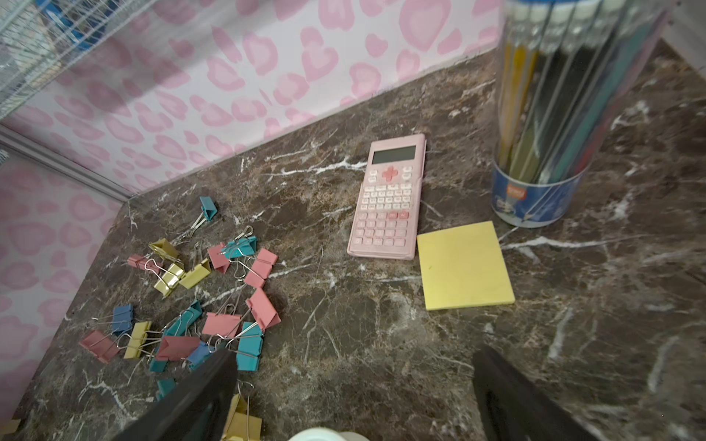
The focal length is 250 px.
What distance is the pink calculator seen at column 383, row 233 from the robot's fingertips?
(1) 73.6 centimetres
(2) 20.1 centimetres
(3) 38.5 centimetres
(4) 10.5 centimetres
(2)
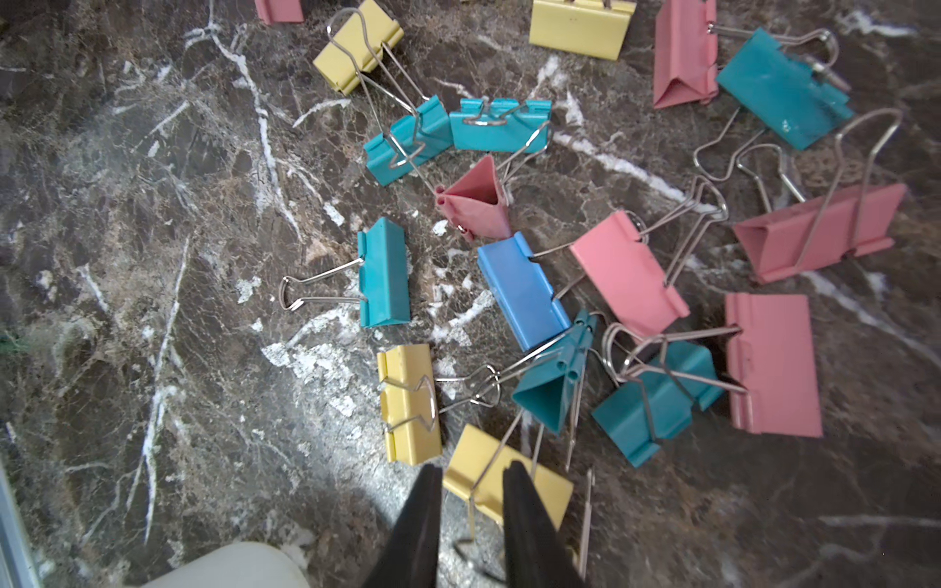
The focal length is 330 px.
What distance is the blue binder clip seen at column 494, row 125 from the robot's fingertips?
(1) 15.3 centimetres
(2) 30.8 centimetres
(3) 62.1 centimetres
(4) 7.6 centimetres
(1)
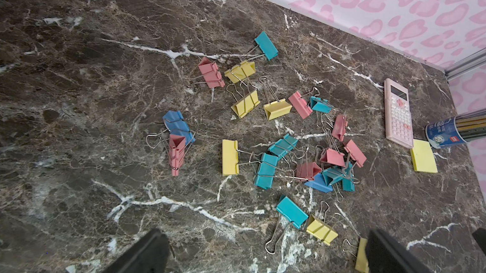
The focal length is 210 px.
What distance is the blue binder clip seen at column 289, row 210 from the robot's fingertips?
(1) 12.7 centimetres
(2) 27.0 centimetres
(2)
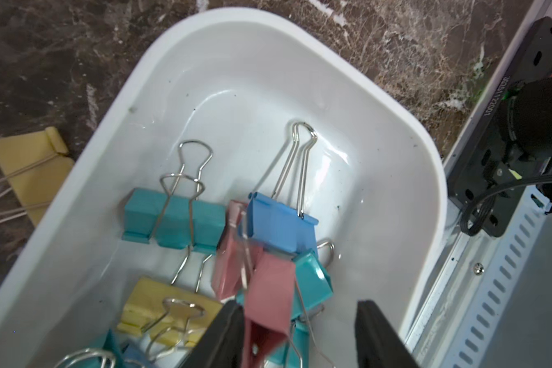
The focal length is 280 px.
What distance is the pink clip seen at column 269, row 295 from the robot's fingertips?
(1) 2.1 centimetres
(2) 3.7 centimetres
(2)
